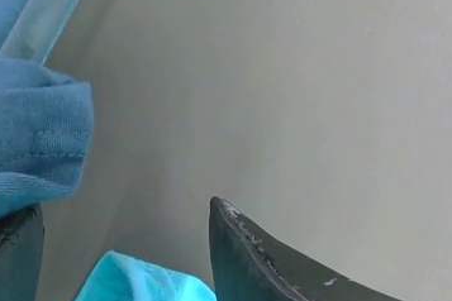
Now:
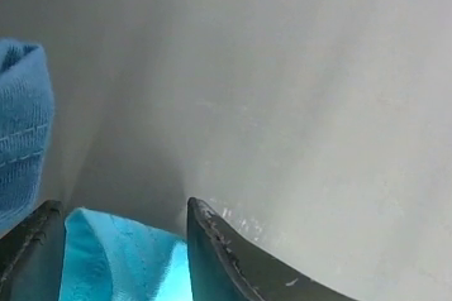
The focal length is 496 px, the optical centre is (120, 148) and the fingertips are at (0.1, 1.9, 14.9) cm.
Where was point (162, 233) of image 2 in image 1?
[179, 275]
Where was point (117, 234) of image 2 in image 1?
[139, 270]
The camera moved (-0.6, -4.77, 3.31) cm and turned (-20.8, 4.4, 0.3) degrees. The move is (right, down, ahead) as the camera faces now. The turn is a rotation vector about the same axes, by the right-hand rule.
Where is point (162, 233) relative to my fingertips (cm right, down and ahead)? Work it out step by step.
Match in image 1: (179, 275)
Lens distortion: small
Corrected for the turn = (179, 275) rotated by (20.8, -4.4, -0.3) degrees = (139, 92)
Parallax in y = 92 - 233 = -141 px
Pixels from centre = 92 - 148 = -56 px
Depth = (focal length * move down - pixels from centre * move ahead) / parallax = (496 * (-4.77) - (-56) * 3.31) / (-141) = (-2365.92 - (-185.36)) / (-141) = -2180.56 / (-141) = 15.5 cm
Right of the camera = (x - centre x) * depth / focal length = (162 - 120) * 15.5 / 496 = 1.3 cm
Down from the camera = (y - centre y) * depth / focal length = (233 - 148) * 15.5 / 496 = 2.7 cm
Offset = (right, down, depth) - fingertips = (1.3, 2.7, 15.5) - (0.1, 1.9, 14.9) = (1.2, 0.8, 0.6) cm
If I closed now, would that point be between the fingertips? yes
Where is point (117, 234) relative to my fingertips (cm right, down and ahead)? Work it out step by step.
Match in image 1: (139, 270)
Lens distortion: small
Corrected for the turn = (139, 270) rotated by (20.8, -4.4, -0.3) degrees = (101, 87)
Parallax in y = 87 - 234 = -147 px
Pixels from centre = 87 - 148 = -61 px
Depth = (focal length * move down - pixels from centre * move ahead) / parallax = (496 * (-4.77) - (-61) * 3.31) / (-147) = (-2365.92 - (-201.91)) / (-147) = -2164.01 / (-147) = 14.7 cm
Right of the camera = (x - centre x) * depth / focal length = (117 - 120) * 14.7 / 496 = -0.1 cm
Down from the camera = (y - centre y) * depth / focal length = (234 - 148) * 14.7 / 496 = 2.5 cm
Offset = (right, down, depth) - fingertips = (-0.1, 2.5, 14.7) - (0.1, 1.9, 14.9) = (-0.2, 0.6, -0.2) cm
If I closed now, would that point be between the fingertips? yes
